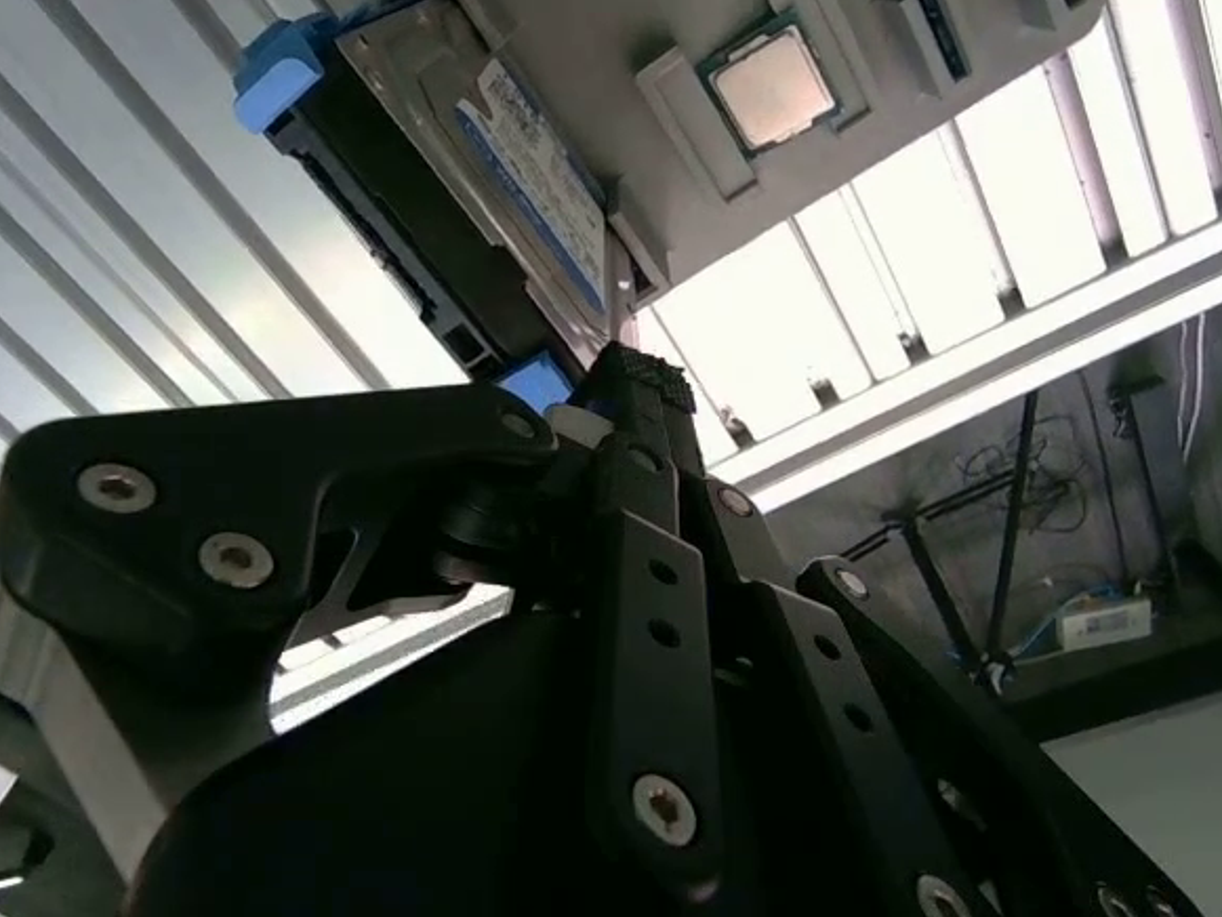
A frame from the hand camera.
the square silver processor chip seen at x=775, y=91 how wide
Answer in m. 0.031 metres
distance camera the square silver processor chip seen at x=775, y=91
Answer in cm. 27.4 centimetres
